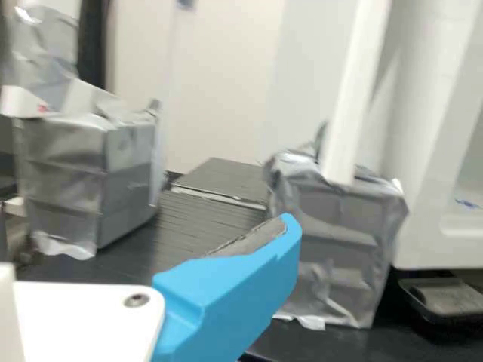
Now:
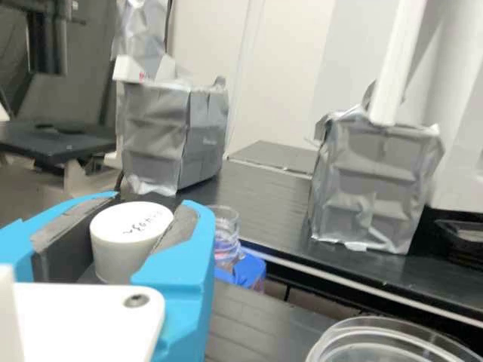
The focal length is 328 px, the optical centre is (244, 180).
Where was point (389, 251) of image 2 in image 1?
[350, 326]
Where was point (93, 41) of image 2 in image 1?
hidden
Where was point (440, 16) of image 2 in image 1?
[399, 44]
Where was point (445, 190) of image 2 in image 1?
[411, 246]
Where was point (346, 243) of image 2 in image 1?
[301, 318]
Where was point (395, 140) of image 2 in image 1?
[353, 200]
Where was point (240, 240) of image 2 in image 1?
hidden
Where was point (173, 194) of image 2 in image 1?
[92, 255]
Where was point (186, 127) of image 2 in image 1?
[102, 174]
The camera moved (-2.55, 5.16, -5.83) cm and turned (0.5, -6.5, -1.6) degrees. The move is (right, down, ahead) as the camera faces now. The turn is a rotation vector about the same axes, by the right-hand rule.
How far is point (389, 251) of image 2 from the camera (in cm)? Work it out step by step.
In image 1: (350, 326)
Lens distortion: small
Corrected for the turn = (350, 326) rotated by (-0.5, 6.5, 1.6) degrees = (389, 340)
Shift in y = 340 - 251 = 89 px
Pixels from centre = 340 - 180 = 160 px
Depth = (focal length * move down - pixels from centre * move ahead) / shift = (328 * 5.16 - 160 * (-5.83)) / 89 = (1692.48 - (-932.8)) / 89 = 2625.28 / 89 = 29.5 cm
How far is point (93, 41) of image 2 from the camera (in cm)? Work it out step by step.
In image 1: hidden, so can't triangulate
Depth by eye ≈ 116.1 cm
